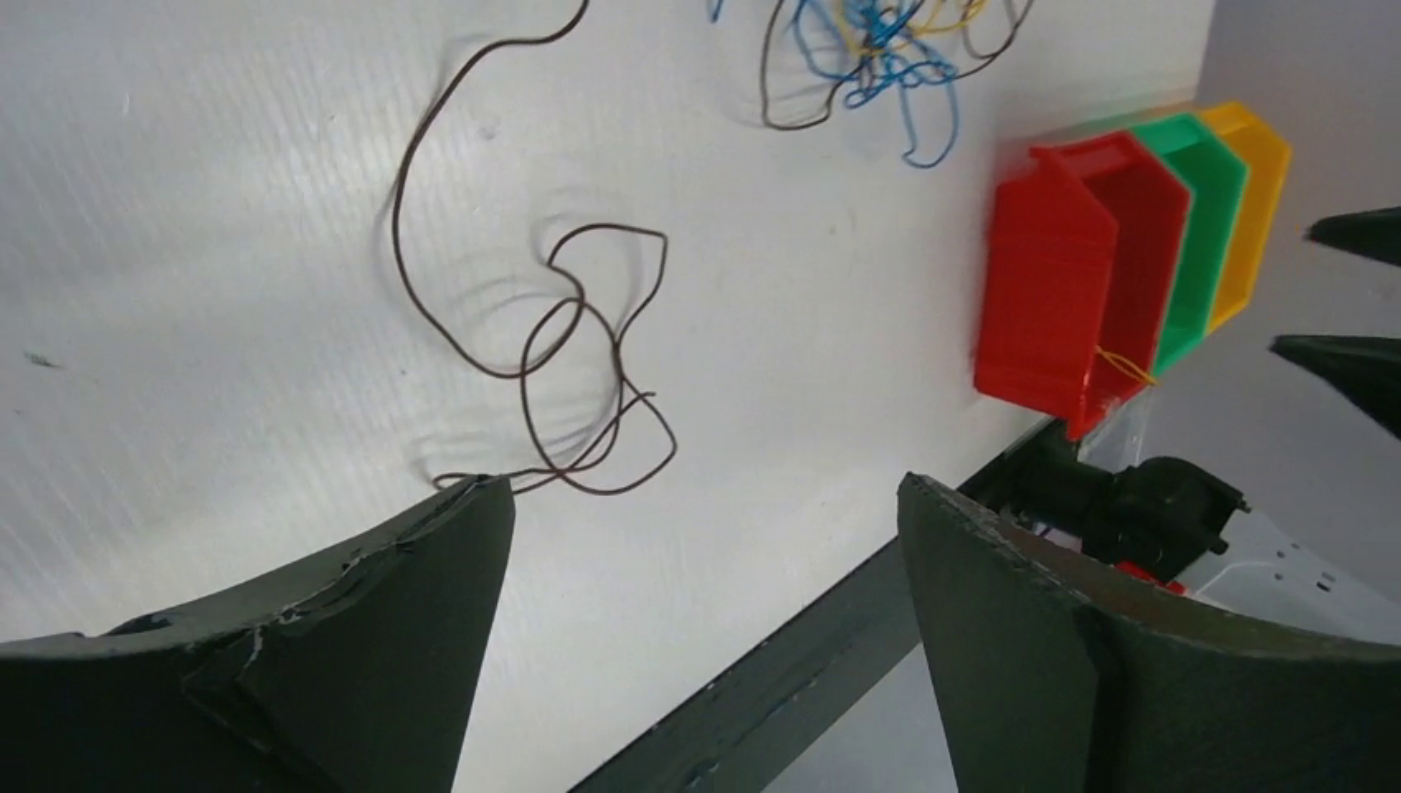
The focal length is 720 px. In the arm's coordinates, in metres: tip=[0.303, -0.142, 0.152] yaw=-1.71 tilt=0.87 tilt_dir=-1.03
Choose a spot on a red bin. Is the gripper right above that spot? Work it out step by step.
Red bin: pixel (1092, 210)
Spot straight below the gripper: (437, 348)
Gap right in the picture: about 0.357 m
Gap up in the picture: about 0.026 m
Picture right, in the arm's axes = (cos(yaw), sin(yaw)) = (cos(-1.71), sin(-1.71)) = (-0.139, -0.990)
Picture up, in the arm's axes = (-sin(yaw), cos(yaw)) = (0.990, -0.139)
Move = gap right * picture right + gap up * picture up = 0.357 * (-0.139, -0.990) + 0.026 * (0.990, -0.139) = (-0.024, -0.357) m
Target = tip + move = (0.303, -0.142) + (-0.024, -0.357) = (0.279, -0.499) m
Length of the move = sqrt((-0.024)^2 + (-0.357)^2) = 0.358 m
Lined up (within 0.02 m)? 0.358 >= 0.02, so no
